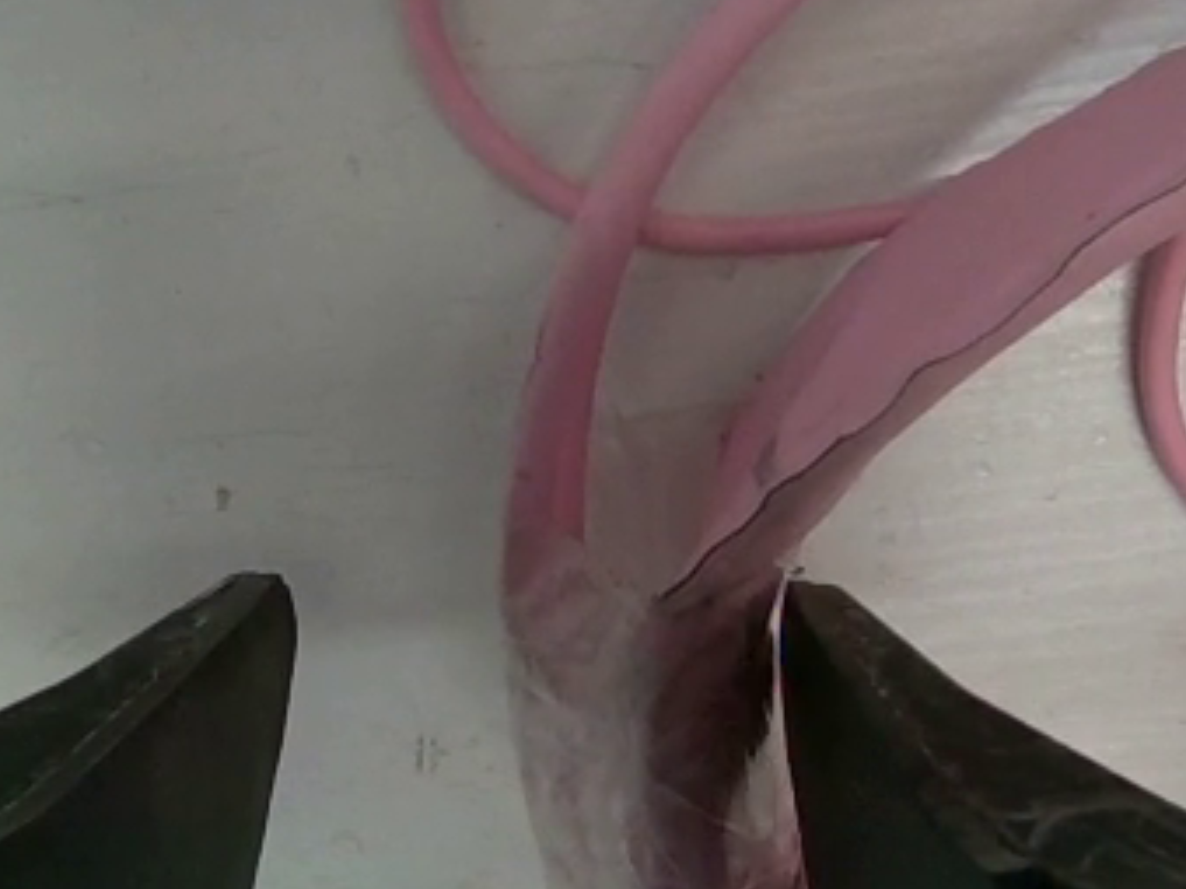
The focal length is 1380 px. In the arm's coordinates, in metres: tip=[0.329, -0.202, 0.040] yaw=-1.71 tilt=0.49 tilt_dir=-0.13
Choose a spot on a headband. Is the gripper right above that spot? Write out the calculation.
Headband: at (1166, 180)
Going straight down, the gripper lands at: (537, 534)
Gap right in the picture ≈ 0.049 m
Gap up in the picture ≈ 0.052 m
Picture right, in the arm's axes = (cos(yaw), sin(yaw)) = (cos(-1.71), sin(-1.71)) = (-0.139, -0.990)
Picture up, in the arm's axes = (-sin(yaw), cos(yaw)) = (0.990, -0.139)
Move = gap right * picture right + gap up * picture up = 0.049 * (-0.139, -0.990) + 0.052 * (0.990, -0.139) = (0.045, -0.056) m
Goal = tip + move = (0.329, -0.202) + (0.045, -0.056) = (0.374, -0.258) m
Length of the move = sqrt(0.045^2 + (-0.056)^2) = 0.072 m
Lined up (within 0.02 m)? 0.072 >= 0.02, so no
